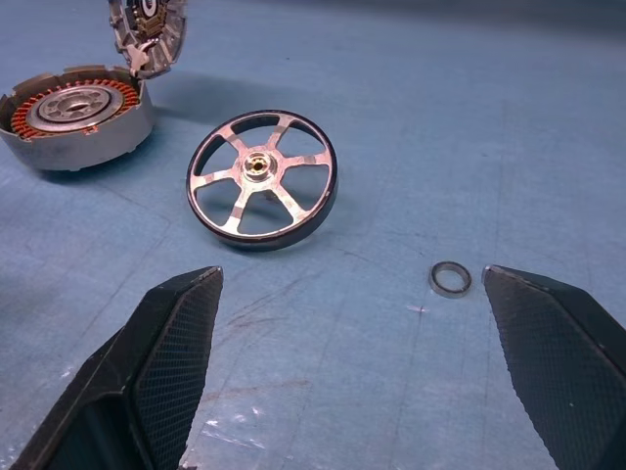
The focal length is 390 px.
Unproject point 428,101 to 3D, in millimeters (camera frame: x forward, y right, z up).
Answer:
(308, 95, 107)

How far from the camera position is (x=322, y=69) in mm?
345

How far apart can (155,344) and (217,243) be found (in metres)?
0.152

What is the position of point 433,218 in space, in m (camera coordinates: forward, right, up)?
(0.226, 0.073, 0.010)

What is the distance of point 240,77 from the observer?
1.108ft

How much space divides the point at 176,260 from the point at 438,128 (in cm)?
20.5

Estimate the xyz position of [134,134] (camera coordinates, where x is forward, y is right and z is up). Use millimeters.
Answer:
(257, -117, 68)

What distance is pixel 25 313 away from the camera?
0.191 meters

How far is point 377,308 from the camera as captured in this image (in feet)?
0.619

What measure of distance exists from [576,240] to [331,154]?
0.145 metres

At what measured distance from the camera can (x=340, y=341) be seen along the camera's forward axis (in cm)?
17.8

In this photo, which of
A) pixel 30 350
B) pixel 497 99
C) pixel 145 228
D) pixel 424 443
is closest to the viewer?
pixel 424 443

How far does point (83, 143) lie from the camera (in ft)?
0.775

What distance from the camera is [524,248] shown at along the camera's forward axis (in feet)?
0.695

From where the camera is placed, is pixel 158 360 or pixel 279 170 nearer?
pixel 158 360

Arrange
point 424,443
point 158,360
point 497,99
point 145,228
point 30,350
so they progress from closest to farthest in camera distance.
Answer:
point 158,360, point 424,443, point 30,350, point 145,228, point 497,99

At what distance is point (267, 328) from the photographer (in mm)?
183

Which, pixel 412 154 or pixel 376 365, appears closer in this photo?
pixel 376 365

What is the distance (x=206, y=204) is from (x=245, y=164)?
0.138ft

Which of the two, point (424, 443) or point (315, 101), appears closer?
point (424, 443)

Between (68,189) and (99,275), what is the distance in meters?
0.081

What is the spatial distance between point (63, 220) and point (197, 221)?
3.24 inches

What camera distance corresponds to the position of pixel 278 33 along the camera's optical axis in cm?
39.7
